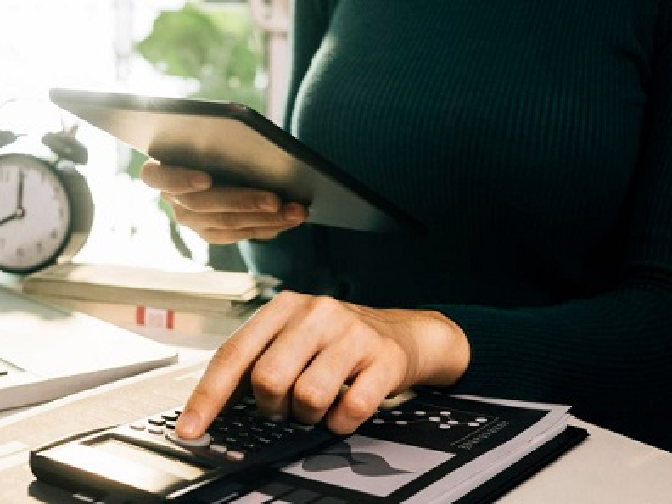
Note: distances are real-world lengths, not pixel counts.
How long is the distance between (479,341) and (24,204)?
602 millimetres

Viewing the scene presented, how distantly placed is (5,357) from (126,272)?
320 millimetres

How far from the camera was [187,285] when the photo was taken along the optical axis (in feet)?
3.30

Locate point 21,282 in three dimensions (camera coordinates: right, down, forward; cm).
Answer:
(-34, 3, 108)

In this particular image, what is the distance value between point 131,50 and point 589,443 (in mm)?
3101

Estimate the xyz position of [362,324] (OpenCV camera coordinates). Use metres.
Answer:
(0.01, 0.04, 0.60)

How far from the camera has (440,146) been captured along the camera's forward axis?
1159mm

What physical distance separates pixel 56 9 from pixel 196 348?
9.81 feet

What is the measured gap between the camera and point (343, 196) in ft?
2.70

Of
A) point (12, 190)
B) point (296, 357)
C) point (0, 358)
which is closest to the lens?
point (296, 357)

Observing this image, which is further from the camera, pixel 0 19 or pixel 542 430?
pixel 0 19

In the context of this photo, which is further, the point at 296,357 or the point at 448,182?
the point at 448,182

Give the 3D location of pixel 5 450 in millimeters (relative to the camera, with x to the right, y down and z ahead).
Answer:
(-179, 108, 545)

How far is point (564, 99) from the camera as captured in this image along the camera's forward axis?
112 centimetres

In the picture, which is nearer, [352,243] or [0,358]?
[0,358]

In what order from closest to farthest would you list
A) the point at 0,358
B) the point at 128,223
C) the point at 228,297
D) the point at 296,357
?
the point at 296,357 < the point at 0,358 < the point at 228,297 < the point at 128,223

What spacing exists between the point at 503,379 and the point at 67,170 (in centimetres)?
61

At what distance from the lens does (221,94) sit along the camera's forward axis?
338 cm

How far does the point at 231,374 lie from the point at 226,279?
1.59 ft

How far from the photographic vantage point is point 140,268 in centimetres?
107

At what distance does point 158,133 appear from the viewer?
80cm

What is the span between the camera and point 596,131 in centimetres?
109

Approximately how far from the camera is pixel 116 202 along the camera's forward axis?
3531 mm
